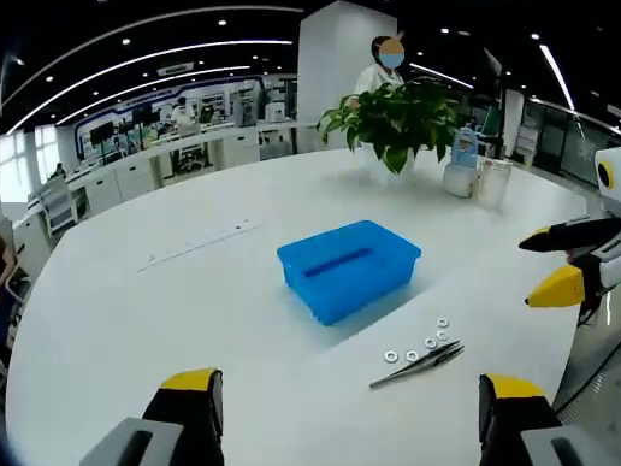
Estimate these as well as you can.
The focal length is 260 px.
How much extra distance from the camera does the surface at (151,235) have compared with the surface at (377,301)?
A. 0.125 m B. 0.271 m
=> A
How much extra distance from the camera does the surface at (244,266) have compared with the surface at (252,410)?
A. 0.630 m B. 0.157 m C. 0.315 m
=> B
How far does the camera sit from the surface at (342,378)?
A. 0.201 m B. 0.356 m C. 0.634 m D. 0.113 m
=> A
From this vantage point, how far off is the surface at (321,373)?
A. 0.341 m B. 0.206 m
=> B
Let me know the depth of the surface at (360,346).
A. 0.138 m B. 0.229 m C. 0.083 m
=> B
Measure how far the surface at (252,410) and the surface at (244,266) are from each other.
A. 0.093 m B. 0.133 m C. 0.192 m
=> C
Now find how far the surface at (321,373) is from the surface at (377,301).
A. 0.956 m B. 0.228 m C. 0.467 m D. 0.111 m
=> D
